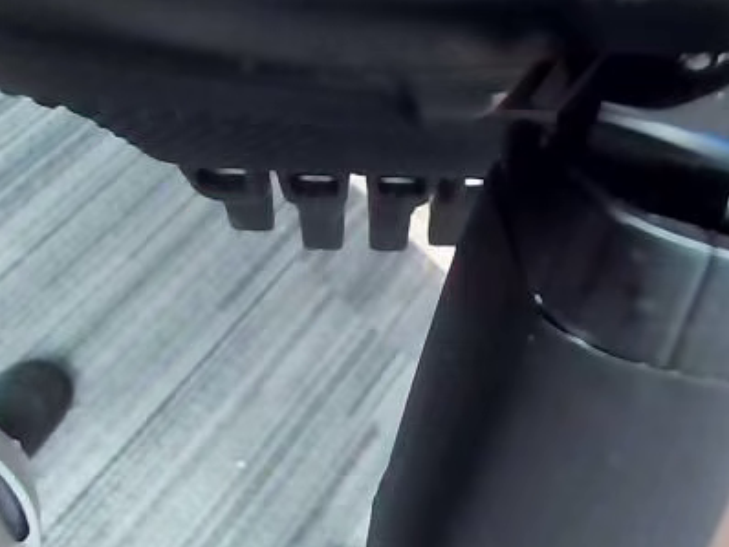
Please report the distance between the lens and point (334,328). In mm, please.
around 635 millimeters
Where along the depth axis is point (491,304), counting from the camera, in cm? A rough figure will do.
around 5 centimeters
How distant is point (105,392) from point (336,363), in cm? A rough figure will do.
around 23 centimeters
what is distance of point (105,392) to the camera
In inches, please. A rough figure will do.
around 21 inches
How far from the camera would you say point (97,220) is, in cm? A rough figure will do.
around 58 centimeters
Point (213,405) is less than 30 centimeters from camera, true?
no
